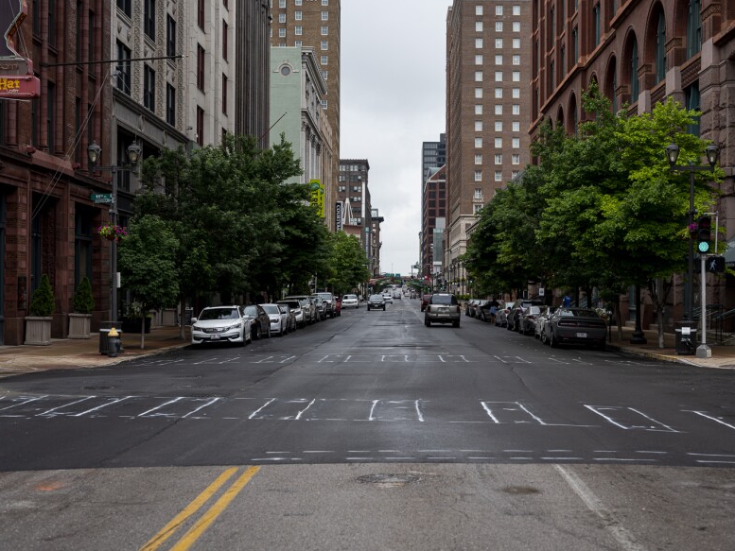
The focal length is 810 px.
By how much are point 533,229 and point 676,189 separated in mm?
10417

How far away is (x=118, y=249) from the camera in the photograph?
27.9m

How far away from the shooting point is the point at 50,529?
622 centimetres

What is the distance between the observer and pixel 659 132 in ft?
90.7

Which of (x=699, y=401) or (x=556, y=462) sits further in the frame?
(x=699, y=401)

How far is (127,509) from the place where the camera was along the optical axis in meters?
6.73

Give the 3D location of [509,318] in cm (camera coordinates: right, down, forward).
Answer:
(797, 239, 4561)

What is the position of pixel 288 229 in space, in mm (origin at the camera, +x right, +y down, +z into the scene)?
(-4384, -2559, 45087)

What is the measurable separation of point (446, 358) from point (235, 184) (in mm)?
13353

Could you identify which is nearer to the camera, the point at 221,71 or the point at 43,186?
the point at 43,186

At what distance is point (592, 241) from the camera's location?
27.5 m

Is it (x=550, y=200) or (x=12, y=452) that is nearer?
(x=12, y=452)

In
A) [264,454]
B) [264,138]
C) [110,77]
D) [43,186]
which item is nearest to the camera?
[264,454]

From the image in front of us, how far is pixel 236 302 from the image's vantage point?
173 feet

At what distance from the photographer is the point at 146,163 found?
32.8m

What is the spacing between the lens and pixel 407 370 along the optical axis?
63.6 ft

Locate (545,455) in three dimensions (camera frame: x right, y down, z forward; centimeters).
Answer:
(198, 200, 905)

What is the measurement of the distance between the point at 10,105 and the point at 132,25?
13426mm

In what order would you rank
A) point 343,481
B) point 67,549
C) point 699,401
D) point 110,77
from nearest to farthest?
1. point 67,549
2. point 343,481
3. point 699,401
4. point 110,77

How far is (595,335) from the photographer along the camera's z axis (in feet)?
94.0

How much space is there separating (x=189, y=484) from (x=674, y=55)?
3505cm

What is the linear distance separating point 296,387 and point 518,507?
9402 mm

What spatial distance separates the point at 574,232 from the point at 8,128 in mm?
19326
